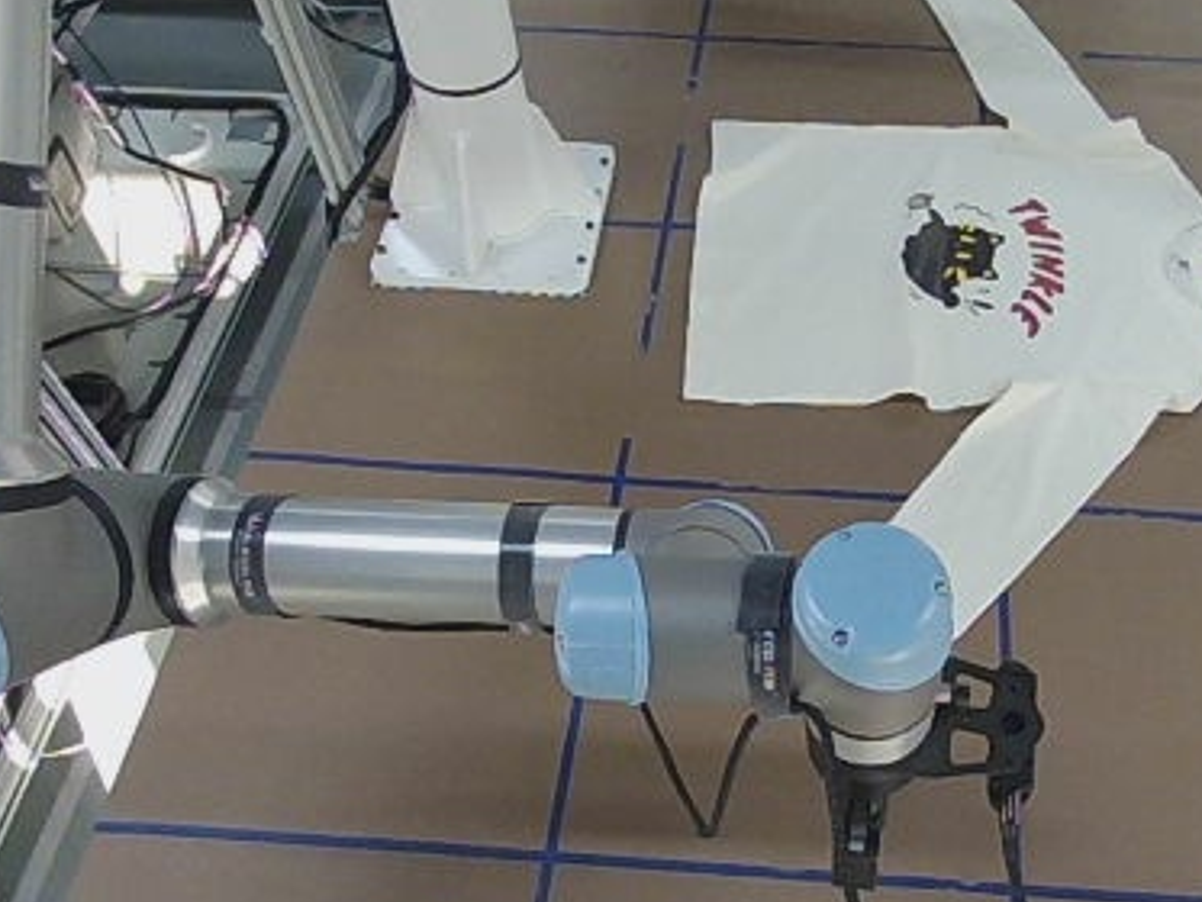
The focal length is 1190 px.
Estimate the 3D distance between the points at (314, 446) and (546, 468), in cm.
25.1
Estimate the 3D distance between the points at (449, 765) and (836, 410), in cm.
55.0
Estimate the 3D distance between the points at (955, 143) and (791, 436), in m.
0.541
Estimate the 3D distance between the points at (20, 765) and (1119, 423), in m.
1.700
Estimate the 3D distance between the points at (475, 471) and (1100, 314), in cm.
73.2
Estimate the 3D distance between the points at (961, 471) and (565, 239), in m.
0.567
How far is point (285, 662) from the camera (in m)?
1.126
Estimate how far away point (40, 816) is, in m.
1.888
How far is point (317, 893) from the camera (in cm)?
100.2
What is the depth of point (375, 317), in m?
1.387
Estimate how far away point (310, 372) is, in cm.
133.3
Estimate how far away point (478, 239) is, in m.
1.386
